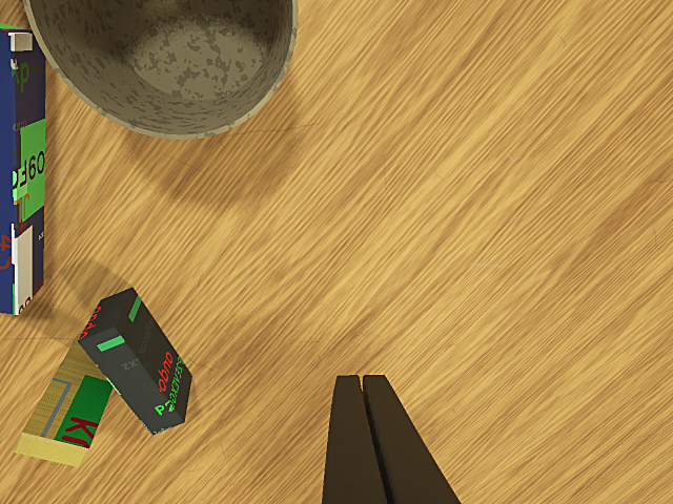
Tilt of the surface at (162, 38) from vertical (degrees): 90 deg
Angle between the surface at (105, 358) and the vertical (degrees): 90 deg
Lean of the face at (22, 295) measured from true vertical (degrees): 1 deg
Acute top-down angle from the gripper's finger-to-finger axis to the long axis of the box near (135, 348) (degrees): 70 deg
